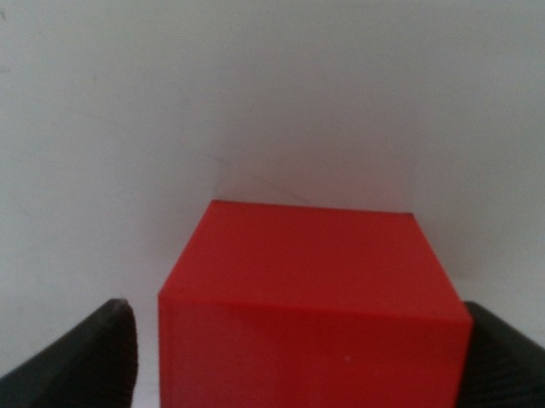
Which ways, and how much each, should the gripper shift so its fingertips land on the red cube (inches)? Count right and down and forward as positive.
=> (0.1, -0.9, -0.9)
